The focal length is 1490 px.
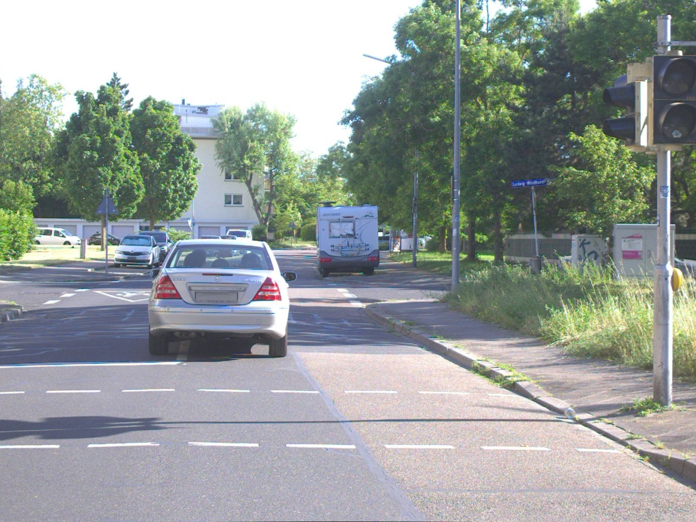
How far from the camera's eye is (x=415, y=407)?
529 inches

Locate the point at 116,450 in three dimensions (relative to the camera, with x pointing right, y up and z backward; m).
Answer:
(-1.63, -1.32, -10.46)

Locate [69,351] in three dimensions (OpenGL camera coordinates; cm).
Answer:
(-363, -117, -1943)

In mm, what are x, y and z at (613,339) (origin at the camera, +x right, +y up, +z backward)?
(3258, -956, -18342)

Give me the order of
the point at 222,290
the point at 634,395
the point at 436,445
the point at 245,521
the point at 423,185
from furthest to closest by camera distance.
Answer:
the point at 423,185, the point at 222,290, the point at 634,395, the point at 436,445, the point at 245,521

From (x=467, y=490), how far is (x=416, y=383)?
21.5 feet

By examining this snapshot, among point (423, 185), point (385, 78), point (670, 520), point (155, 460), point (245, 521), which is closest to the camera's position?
point (245, 521)

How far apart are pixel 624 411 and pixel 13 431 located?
532 cm

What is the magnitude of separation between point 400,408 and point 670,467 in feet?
11.3

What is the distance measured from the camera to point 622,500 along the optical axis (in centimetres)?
898

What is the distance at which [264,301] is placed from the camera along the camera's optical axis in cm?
1691

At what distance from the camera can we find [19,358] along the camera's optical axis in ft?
60.1

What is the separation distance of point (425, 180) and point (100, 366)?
48.9 meters

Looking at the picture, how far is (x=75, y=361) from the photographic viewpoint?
17.8 meters

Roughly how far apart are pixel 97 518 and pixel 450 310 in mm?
21767

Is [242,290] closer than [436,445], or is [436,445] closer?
[436,445]

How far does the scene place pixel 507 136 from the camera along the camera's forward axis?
2000 inches

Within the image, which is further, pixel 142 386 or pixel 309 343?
pixel 309 343

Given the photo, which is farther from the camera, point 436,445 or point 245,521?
point 436,445

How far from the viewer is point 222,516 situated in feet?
26.3

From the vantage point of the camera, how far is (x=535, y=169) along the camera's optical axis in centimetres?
4882

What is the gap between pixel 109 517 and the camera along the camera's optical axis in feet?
26.4

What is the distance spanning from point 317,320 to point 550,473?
692 inches
